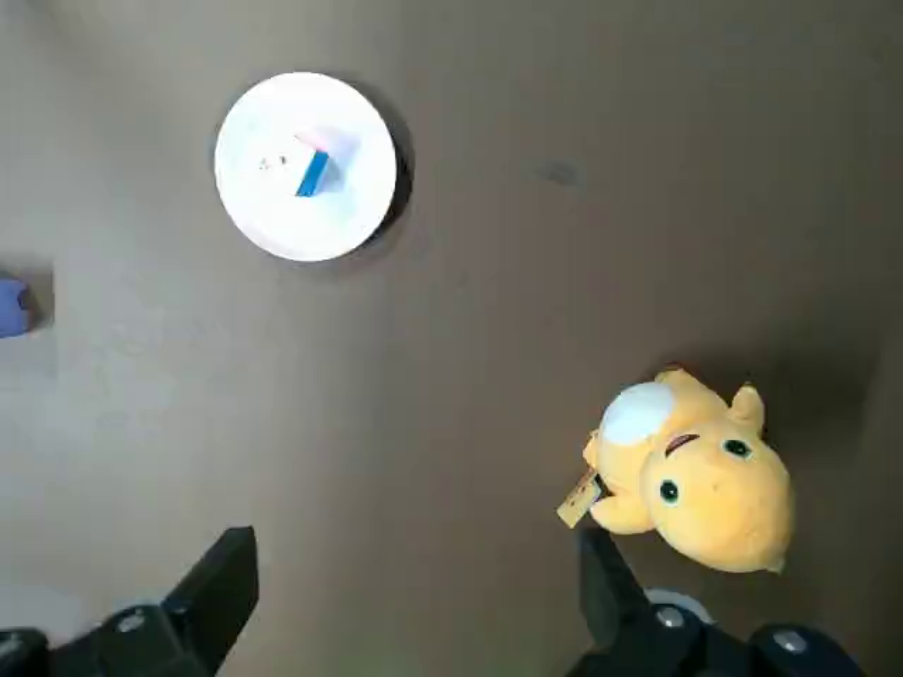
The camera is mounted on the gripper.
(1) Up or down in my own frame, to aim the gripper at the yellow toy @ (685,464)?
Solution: Down.
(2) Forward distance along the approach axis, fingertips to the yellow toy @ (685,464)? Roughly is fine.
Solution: Around 10 inches.
